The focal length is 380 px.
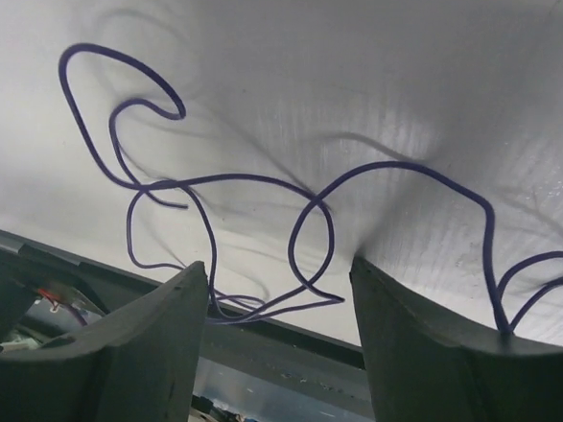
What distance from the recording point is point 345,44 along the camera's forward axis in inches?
3.23

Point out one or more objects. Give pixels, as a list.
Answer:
- cable (397, 163)

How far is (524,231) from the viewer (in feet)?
0.344

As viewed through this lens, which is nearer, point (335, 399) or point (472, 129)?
point (472, 129)

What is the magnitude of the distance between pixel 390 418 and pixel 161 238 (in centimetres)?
14.4

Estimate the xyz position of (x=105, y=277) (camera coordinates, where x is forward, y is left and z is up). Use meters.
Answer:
(0.298, 0.142, -0.054)

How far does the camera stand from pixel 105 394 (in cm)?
6.0

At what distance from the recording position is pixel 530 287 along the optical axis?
123 mm

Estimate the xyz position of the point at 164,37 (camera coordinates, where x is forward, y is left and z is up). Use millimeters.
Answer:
(97, 30, 45)

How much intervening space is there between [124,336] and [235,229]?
89 millimetres

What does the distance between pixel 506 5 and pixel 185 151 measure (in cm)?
9.9

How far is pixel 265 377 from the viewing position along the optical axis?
35.5cm

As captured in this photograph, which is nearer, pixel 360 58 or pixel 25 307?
pixel 360 58

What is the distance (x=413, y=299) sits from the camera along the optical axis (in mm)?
97

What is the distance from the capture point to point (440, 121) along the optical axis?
0.289 feet

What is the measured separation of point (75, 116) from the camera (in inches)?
5.46

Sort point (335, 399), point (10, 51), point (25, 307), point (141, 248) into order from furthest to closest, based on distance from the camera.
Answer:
point (25, 307) > point (335, 399) > point (141, 248) > point (10, 51)

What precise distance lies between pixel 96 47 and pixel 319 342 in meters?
0.206
